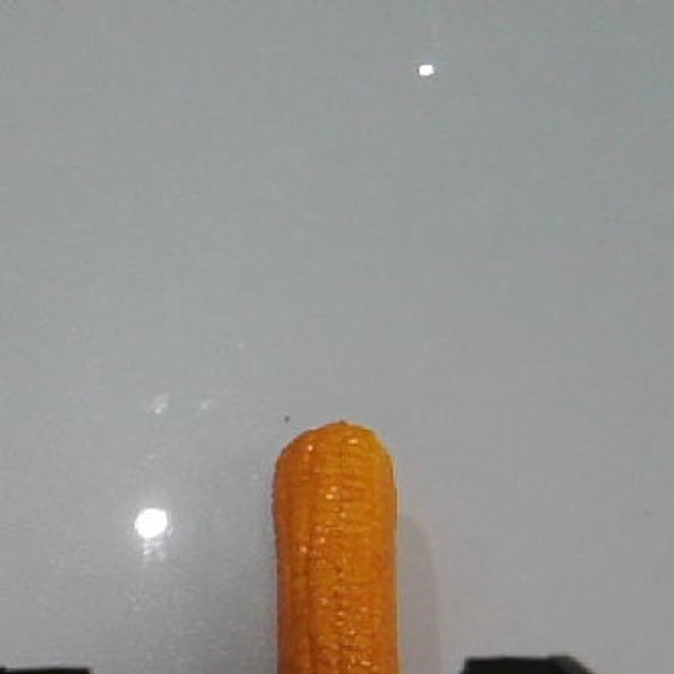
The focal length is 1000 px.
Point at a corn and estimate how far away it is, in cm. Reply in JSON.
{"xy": [334, 489], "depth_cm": 34.2}
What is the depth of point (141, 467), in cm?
41.5
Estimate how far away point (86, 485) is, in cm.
41.4
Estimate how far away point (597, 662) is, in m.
0.343
